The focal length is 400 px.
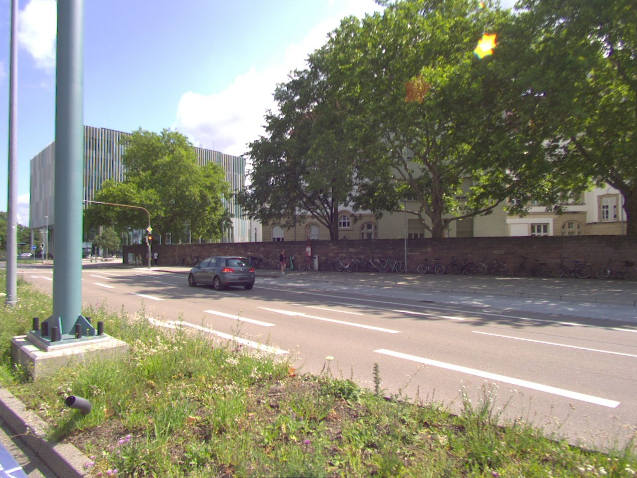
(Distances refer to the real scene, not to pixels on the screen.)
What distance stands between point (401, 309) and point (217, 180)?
38.4 metres

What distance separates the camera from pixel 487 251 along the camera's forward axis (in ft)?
77.3

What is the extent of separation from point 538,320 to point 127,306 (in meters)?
11.1

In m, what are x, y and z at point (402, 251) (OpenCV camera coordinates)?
(5.45, 0.76, 26.22)

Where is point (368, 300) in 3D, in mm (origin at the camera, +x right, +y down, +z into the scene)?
(1773, 2187, 14549)

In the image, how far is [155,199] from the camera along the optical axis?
132 feet

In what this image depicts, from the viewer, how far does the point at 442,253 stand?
980 inches

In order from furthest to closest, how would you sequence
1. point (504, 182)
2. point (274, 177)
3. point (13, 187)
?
point (504, 182) > point (274, 177) > point (13, 187)

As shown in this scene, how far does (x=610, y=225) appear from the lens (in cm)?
4441

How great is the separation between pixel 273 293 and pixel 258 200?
45.2 feet

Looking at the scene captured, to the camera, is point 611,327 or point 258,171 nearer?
point 611,327

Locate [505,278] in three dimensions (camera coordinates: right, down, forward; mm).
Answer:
(10024, 2048, 22013)

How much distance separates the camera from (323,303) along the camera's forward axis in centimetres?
1337

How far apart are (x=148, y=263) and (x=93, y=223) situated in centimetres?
791

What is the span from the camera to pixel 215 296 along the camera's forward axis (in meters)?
15.0

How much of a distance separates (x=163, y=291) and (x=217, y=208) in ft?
102

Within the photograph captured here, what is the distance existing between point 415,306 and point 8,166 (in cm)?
1163

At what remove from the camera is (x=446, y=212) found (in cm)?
2988

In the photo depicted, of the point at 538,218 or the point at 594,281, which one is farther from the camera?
the point at 538,218

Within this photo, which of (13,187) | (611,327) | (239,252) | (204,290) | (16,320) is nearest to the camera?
(16,320)

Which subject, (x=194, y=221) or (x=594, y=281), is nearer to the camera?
(x=594, y=281)

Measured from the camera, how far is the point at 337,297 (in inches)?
625

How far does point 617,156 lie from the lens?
1961 cm
